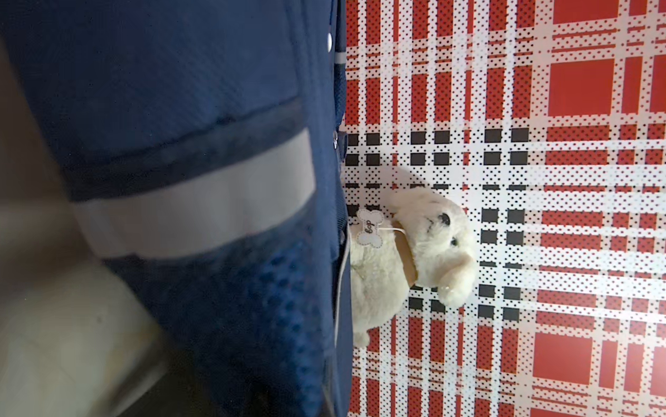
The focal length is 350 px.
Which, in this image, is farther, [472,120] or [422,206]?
[472,120]

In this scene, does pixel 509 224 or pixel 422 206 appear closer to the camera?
pixel 422 206

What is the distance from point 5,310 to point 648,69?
26.30 inches

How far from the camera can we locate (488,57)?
20.89 inches

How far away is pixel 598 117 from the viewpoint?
52.4 centimetres

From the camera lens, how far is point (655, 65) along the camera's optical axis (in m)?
0.50

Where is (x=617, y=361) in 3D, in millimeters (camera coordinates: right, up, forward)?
(392, -199, 576)

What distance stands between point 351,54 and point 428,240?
29.3 centimetres

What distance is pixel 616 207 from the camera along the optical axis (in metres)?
0.54

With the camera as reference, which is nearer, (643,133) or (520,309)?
(643,133)

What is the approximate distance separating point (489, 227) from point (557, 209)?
0.09m

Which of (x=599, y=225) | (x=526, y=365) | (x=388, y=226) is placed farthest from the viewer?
(x=526, y=365)

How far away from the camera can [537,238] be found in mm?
563

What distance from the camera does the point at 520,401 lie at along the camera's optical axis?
0.61 metres

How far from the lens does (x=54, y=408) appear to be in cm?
10.4

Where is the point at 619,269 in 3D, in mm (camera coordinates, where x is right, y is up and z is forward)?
(383, -76, 553)

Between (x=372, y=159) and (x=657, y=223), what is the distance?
1.224 ft

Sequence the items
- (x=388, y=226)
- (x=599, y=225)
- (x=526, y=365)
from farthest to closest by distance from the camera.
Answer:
(x=526, y=365), (x=599, y=225), (x=388, y=226)

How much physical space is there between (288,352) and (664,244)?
640 millimetres

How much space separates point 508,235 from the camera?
56.9 centimetres

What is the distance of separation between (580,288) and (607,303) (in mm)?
37

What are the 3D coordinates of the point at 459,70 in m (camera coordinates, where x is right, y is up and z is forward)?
(0.178, 0.188, 0.540)

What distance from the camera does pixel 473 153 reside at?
55.6cm
